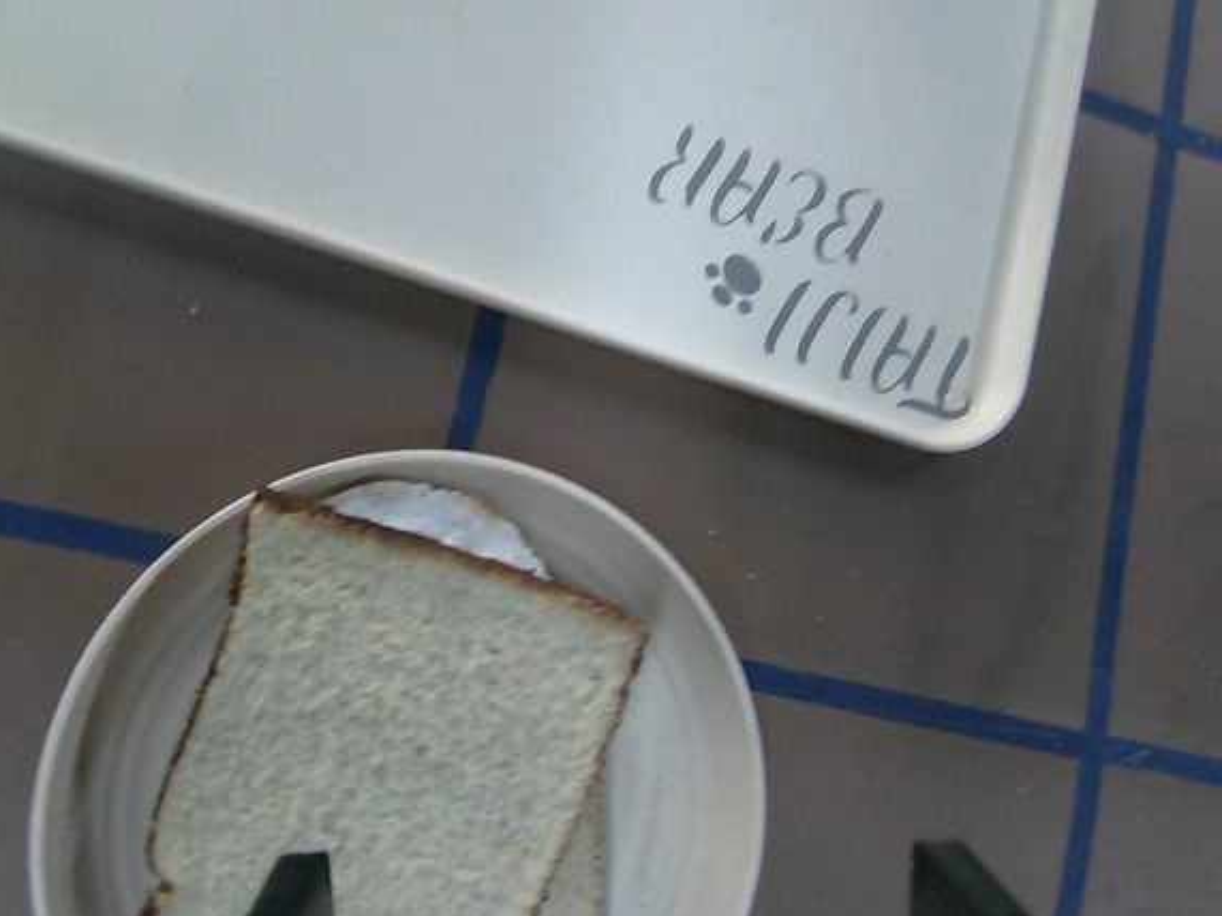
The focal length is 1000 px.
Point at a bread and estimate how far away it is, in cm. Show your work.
Position in the image: (411, 705)
Opposite edges: (188, 726), (566, 845)
Span in the image = √((566 − 188)² + (845 − 726)²) = 396 px
Real span ≈ 10.2 cm
Depth = focal length × real span / span in the image = 1000 × 10.2 / 396 = 25.8 cm
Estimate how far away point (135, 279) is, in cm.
29.0
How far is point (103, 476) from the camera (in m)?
0.28
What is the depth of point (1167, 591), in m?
0.36
